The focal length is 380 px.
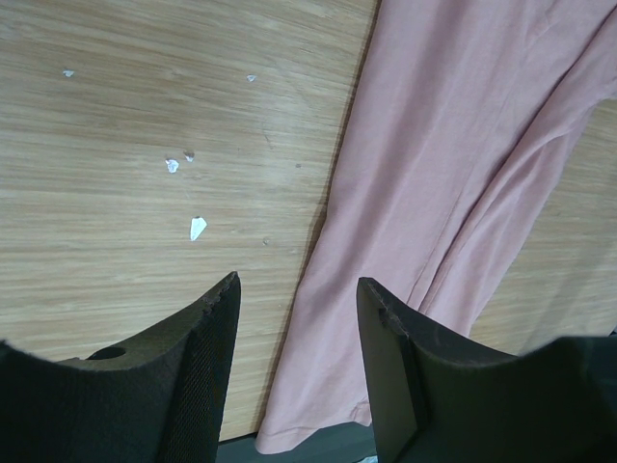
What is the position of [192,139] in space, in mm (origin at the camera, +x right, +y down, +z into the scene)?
(-61, -49, 197)

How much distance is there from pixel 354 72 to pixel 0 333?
246mm

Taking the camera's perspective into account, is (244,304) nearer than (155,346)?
No

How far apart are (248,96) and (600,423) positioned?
19.6 centimetres

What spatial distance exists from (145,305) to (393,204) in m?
0.175

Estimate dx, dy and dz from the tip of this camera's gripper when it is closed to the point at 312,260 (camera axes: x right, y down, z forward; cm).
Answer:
(0.6, 0.1, 12.0)

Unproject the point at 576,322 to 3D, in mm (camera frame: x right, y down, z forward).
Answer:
(410, 136, 574)

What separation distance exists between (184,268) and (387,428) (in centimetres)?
17.2

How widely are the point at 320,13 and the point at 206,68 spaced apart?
0.065 metres

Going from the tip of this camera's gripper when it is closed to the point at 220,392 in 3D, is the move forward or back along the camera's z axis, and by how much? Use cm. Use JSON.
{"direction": "back", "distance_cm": 4.2}

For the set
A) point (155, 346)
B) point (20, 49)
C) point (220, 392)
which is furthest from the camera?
point (20, 49)

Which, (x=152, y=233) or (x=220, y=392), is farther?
(x=152, y=233)

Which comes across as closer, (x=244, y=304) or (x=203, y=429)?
(x=203, y=429)

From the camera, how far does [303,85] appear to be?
20.8 centimetres

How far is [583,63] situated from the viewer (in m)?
0.284

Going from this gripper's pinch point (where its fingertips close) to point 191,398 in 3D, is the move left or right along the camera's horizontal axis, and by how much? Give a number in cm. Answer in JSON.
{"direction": "left", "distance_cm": 2.1}

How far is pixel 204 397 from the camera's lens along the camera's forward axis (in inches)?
3.55

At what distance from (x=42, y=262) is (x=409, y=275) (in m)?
0.263

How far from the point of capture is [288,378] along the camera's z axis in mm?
319

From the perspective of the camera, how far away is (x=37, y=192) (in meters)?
0.179

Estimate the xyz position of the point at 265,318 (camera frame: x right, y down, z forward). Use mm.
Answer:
(-33, 65, 287)

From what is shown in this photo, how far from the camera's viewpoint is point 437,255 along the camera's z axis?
12.96 inches

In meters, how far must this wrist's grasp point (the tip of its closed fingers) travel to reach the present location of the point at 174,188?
0.101

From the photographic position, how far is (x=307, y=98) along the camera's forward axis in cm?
21.3

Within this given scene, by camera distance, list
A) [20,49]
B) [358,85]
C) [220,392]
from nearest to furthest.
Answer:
[220,392], [20,49], [358,85]

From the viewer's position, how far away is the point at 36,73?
0.515 ft

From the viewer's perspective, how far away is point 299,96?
0.210m
